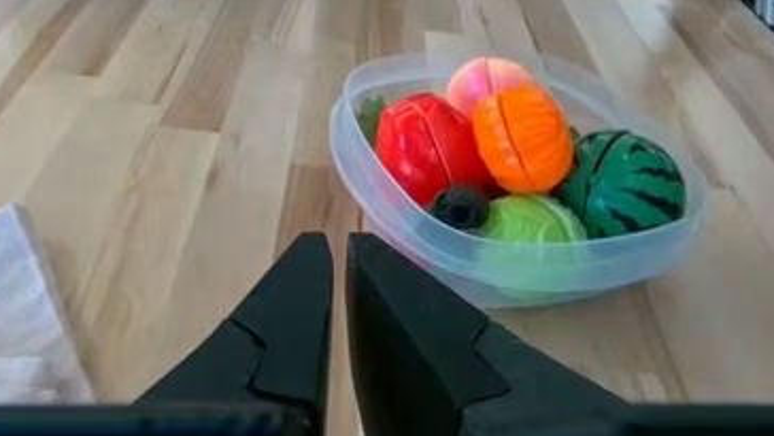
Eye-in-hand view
- Exceeds 20 millimeters in width: the striped melon seen at (x=628, y=177)?
A: No
B: Yes
- B
- How far off is the dark berry seen at (x=460, y=209) from whoever took this picture?
A: 316 millimeters
B: 72 millimeters
C: 193 millimeters
D: 118 millimeters
- A
- Length of the straight line joining the green ball seen at (x=526, y=220) and the red apple seen at (x=426, y=147)?
A: 34 millimeters
B: 106 millimeters
C: 19 millimeters
D: 60 millimeters
- D
- Can you tell how far the green ball seen at (x=526, y=220) is from the camera?
A: 933 millimeters
B: 533 millimeters
C: 305 millimeters
D: 174 millimeters
- C
- So how far away from us is the red apple seen at (x=426, y=147) in this picture?
A: 188 millimeters
B: 58 millimeters
C: 339 millimeters
D: 105 millimeters
- C
